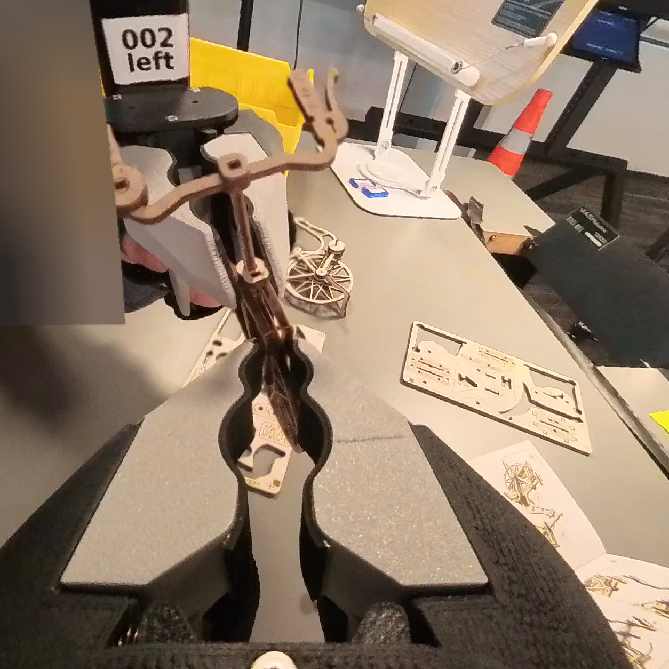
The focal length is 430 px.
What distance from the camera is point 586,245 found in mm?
635

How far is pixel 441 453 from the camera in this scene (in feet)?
0.30

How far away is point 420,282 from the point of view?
0.51 m

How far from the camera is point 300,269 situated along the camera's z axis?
437 millimetres

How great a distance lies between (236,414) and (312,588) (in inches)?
6.90

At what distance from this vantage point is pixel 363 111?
9.620 feet

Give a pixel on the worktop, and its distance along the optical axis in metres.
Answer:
[403, 313], 0.456 metres

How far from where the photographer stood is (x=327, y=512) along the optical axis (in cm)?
7.3

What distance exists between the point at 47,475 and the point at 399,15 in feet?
2.24

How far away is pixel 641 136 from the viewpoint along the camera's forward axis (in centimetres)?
362.0

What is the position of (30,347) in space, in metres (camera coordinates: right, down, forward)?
(-0.226, 0.010, 0.288)

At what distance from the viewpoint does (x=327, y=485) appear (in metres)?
0.08

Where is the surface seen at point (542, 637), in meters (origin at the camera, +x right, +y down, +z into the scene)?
(0.027, 0.041, 0.058)
